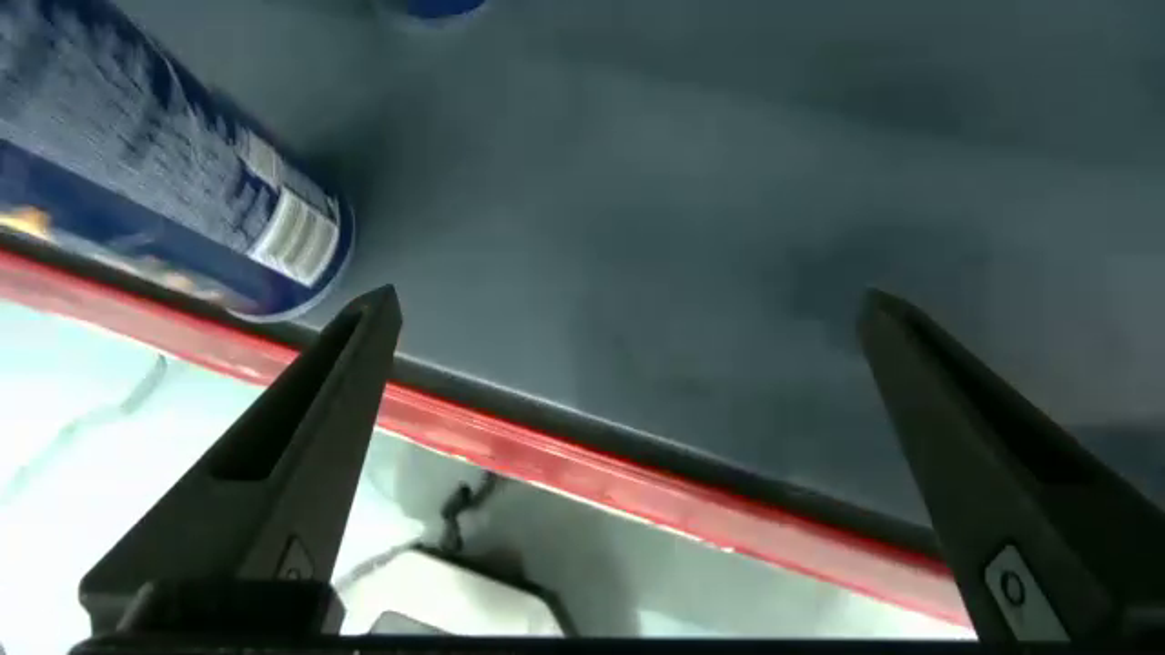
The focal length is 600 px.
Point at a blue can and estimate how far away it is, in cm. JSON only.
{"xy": [151, 181], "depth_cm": 14.9}
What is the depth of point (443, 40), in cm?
25.4
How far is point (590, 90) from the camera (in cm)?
24.0
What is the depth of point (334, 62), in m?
0.261
